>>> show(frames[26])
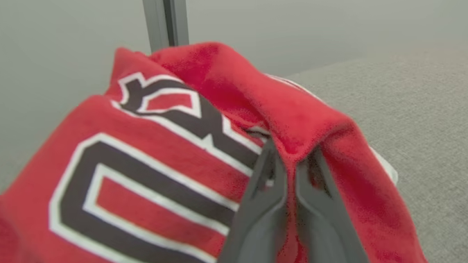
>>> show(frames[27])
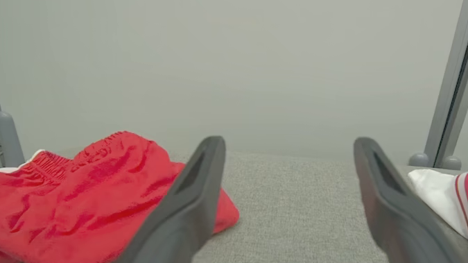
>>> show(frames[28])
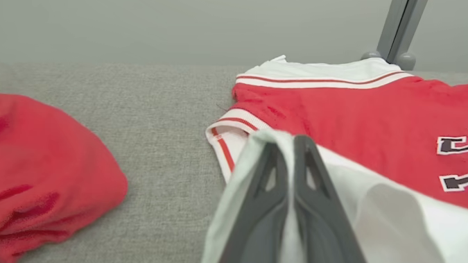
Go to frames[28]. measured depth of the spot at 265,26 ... 576 millimetres
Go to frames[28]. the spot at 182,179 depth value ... 199 millimetres
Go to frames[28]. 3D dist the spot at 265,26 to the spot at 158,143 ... 410 millimetres
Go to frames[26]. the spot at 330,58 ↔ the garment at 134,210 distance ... 728 millimetres
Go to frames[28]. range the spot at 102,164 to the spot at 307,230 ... 139 millimetres
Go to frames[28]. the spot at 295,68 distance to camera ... 300 millimetres
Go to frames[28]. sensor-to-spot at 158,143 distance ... 223 millimetres
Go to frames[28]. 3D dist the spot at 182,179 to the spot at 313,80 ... 141 millimetres
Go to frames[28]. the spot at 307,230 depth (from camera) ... 72 millimetres
